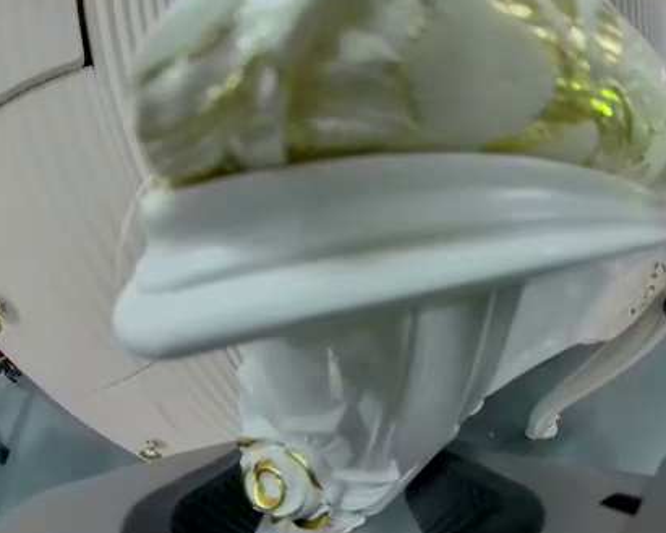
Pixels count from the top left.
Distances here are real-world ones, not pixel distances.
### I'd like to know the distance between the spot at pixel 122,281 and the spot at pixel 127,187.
64 mm

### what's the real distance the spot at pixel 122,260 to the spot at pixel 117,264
5 mm

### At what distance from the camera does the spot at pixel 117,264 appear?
137 mm

